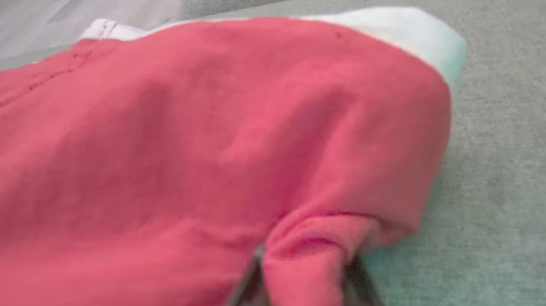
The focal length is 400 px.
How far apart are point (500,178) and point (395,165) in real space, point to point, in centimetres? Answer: 4.7 cm
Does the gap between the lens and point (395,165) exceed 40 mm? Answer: yes
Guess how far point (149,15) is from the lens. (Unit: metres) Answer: 1.404 m
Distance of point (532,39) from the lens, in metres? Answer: 0.169 m
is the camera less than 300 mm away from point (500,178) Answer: yes
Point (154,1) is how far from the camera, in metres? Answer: 1.483 m
